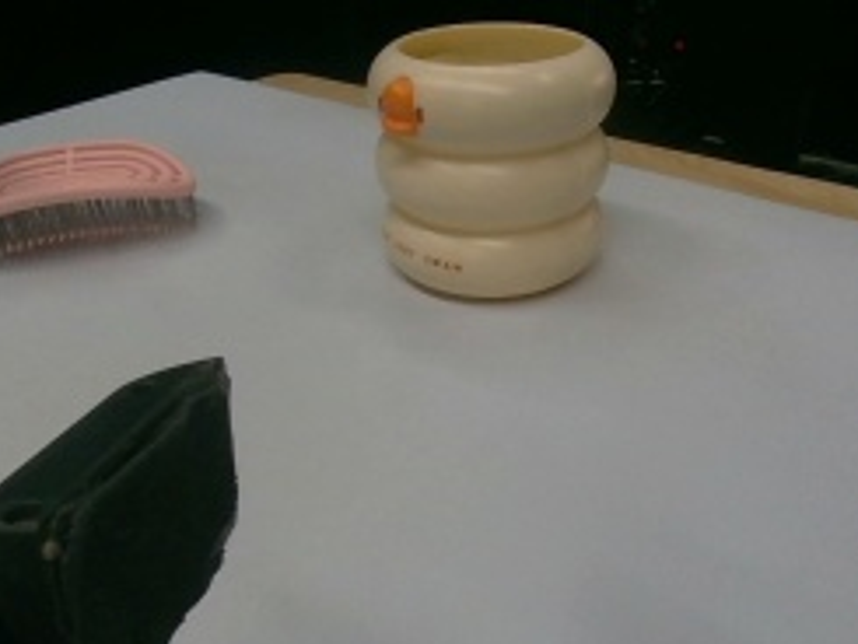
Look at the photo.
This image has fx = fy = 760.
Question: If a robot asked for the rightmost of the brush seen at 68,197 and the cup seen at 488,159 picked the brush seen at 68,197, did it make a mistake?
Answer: yes

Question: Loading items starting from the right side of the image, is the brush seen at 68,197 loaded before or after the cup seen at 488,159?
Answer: after

